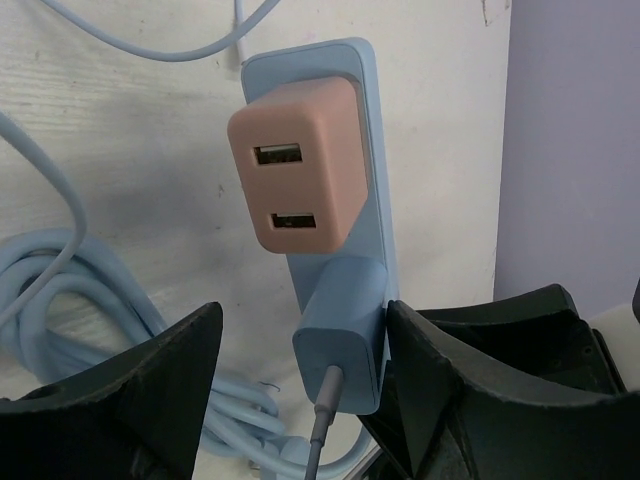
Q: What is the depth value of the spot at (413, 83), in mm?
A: 343
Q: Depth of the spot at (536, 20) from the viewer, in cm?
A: 52.6
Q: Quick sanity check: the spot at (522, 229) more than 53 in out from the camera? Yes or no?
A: no
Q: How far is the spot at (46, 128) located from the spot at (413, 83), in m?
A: 0.286
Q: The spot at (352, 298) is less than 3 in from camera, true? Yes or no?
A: no
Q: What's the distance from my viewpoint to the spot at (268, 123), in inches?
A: 3.8
